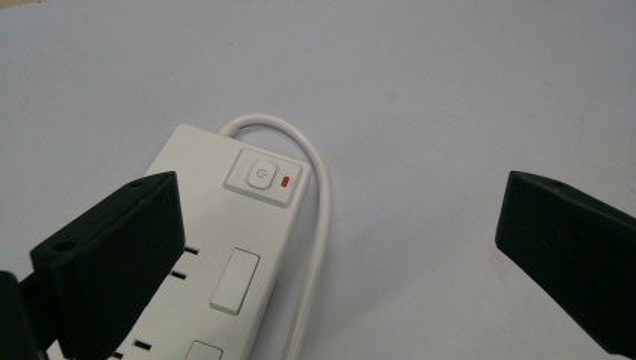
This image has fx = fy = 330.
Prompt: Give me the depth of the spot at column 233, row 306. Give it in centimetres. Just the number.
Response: 14.8

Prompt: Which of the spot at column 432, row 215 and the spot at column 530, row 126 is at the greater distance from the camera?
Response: spot at column 530, row 126

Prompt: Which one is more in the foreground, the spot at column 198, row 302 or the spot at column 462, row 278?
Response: spot at column 198, row 302

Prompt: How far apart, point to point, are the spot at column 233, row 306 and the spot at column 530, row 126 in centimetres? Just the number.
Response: 26.2

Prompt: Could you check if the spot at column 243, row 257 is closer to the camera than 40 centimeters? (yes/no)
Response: Yes

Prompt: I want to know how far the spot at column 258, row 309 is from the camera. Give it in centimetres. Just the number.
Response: 15.0

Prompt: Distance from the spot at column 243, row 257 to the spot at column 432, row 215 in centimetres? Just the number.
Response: 12.3

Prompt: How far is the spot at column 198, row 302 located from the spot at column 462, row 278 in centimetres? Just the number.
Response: 14.8

